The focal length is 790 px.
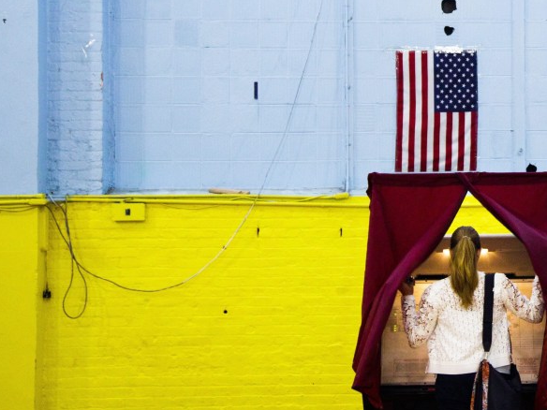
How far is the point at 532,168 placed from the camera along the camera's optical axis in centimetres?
704

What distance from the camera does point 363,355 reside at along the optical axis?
465 cm

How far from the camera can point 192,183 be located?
7.23 m

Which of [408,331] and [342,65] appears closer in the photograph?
[408,331]

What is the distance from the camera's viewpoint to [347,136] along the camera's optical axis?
23.5ft

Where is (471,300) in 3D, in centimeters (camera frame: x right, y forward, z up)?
(116, 459, -56)

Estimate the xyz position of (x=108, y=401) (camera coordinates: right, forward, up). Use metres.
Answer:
(-1.44, 6.98, -1.71)

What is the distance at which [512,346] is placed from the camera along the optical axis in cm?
507

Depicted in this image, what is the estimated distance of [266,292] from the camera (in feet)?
22.9

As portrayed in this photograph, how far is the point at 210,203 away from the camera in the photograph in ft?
23.1

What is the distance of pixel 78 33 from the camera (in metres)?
7.08

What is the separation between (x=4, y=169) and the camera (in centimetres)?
691

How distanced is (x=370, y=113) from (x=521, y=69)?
1.44 m

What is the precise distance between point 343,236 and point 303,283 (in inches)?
21.2

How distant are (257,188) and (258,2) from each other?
1.70 metres

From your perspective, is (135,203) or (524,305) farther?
(135,203)

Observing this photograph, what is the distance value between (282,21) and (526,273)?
132 inches

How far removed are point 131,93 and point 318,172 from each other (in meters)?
1.85

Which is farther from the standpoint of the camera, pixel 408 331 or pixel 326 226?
pixel 326 226

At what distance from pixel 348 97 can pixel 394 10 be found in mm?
912

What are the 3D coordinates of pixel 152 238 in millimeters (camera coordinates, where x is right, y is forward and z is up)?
(-1066, 7024, -292)
